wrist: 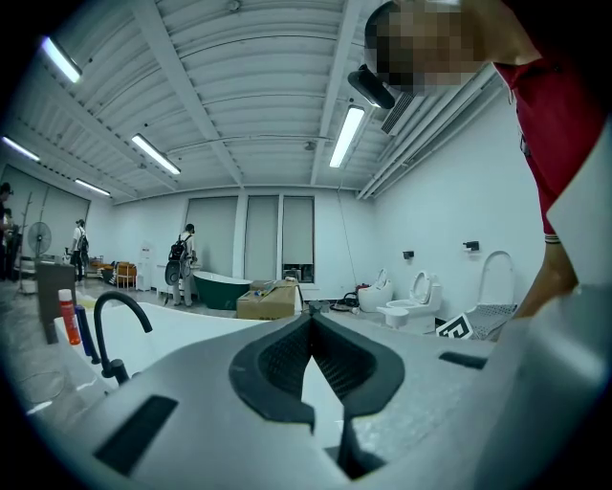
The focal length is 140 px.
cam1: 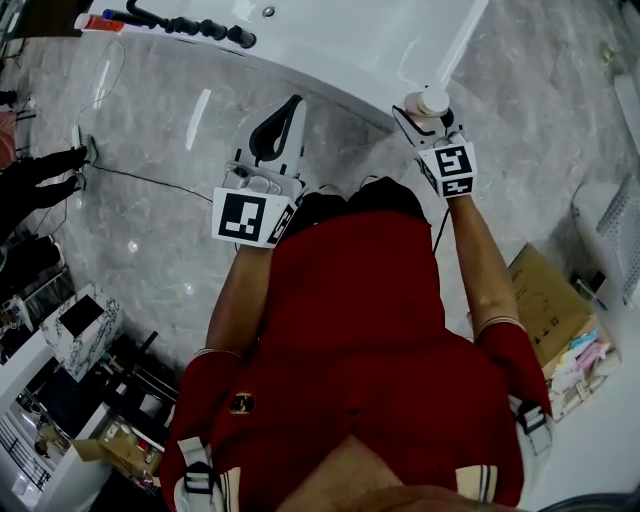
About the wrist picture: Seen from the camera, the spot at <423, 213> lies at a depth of 2.02 m.
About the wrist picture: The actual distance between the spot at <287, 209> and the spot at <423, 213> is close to 2.90 m.
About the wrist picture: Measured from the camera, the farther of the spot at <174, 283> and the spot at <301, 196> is the spot at <301, 196>.
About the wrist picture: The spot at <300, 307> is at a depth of 1.73 m.
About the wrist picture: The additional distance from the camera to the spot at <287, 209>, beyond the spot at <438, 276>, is 1.84 m.
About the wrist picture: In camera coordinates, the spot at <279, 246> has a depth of 3.33 m.
